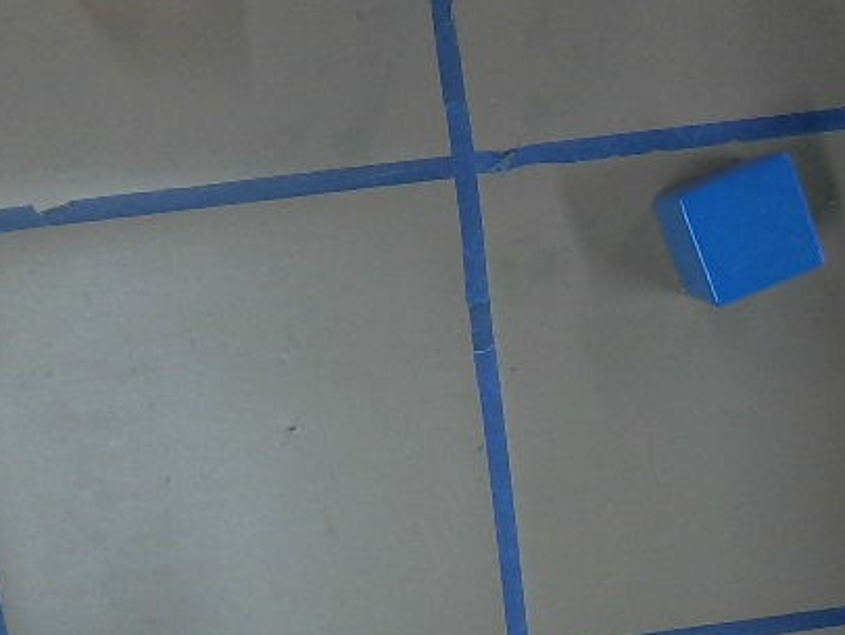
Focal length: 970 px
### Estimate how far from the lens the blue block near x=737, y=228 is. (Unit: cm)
40 centimetres.

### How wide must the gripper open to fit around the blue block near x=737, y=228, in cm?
6 centimetres.

